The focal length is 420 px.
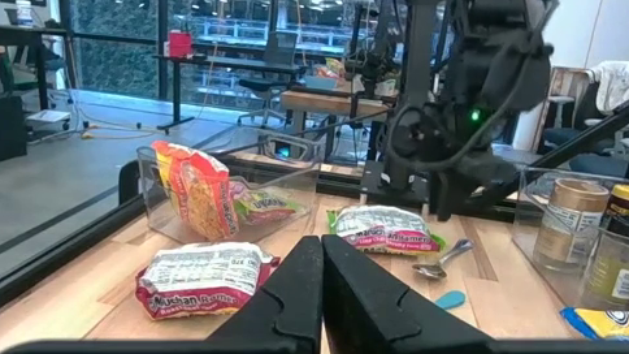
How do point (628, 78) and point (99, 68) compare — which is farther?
point (99, 68)

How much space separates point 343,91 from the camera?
2.24 m

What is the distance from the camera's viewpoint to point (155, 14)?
459.1 cm

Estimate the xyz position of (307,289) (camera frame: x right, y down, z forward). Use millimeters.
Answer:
(-1, 20, 74)

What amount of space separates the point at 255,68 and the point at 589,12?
341.3 cm

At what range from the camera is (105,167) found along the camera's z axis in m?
3.39

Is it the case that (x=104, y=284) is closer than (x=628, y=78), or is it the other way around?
(x=104, y=284)

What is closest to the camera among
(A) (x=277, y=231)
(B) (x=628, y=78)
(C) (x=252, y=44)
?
(A) (x=277, y=231)

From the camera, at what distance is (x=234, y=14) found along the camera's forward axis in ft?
14.70

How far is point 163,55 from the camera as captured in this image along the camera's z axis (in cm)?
436.9

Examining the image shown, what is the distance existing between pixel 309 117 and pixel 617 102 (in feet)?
7.74

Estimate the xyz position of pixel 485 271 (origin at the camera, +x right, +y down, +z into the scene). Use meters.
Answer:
(0.219, 0.122, 0.554)

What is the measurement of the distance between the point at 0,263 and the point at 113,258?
1.97 meters

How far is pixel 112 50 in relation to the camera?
4785 millimetres

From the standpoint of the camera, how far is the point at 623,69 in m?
3.24

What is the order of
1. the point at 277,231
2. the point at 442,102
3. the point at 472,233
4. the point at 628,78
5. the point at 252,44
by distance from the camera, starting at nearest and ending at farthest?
1. the point at 442,102
2. the point at 277,231
3. the point at 472,233
4. the point at 628,78
5. the point at 252,44

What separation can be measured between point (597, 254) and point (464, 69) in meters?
0.25

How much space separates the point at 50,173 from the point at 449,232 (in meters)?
3.34

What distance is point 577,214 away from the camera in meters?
0.53

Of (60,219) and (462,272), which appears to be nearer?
(462,272)

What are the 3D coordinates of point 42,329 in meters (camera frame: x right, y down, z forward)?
(-0.241, 0.135, 0.353)

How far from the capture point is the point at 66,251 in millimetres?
460

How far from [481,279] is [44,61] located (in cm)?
483.0
